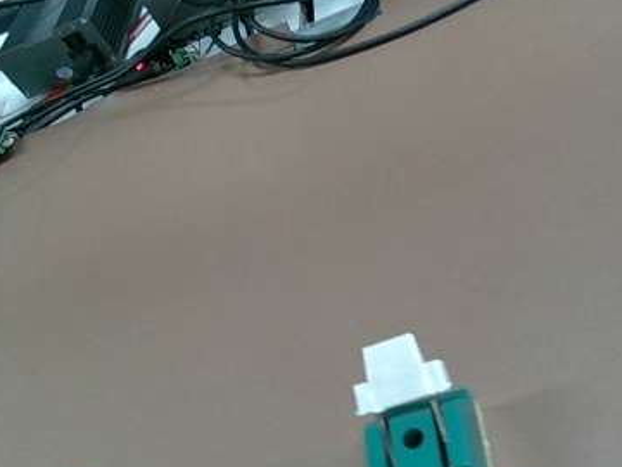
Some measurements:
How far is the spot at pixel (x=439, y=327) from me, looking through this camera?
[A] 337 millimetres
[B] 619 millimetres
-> A
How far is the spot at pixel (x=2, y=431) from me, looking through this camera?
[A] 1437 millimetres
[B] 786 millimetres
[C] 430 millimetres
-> C
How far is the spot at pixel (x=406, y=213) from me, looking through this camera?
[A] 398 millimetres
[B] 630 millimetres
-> A
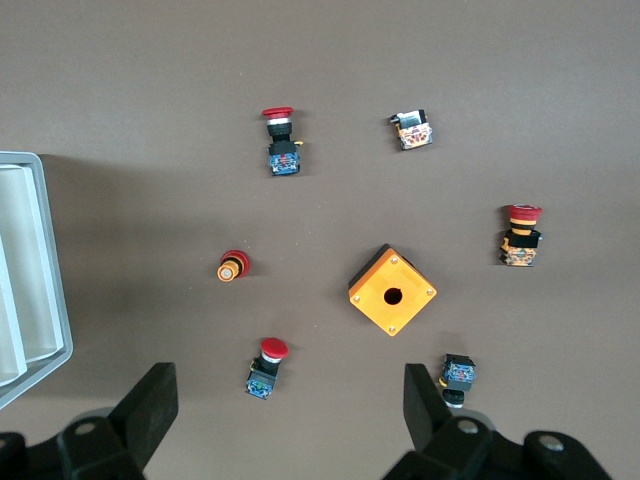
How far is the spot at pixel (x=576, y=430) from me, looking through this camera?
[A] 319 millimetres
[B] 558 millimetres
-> B
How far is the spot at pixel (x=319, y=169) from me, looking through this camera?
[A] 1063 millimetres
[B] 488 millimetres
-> B
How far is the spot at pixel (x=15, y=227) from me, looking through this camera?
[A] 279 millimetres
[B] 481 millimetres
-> B
